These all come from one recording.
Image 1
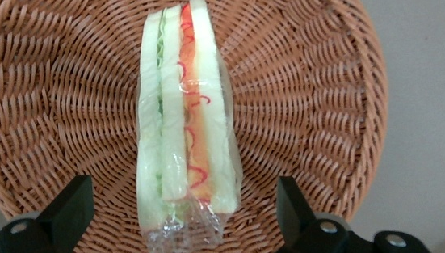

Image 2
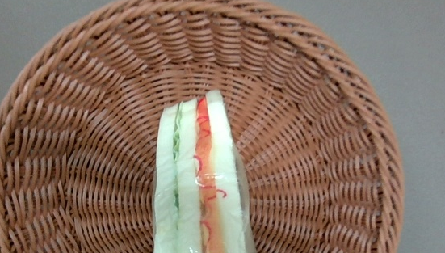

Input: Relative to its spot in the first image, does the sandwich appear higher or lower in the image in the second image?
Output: lower
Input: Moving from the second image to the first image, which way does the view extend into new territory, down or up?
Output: down
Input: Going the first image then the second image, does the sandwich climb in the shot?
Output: no
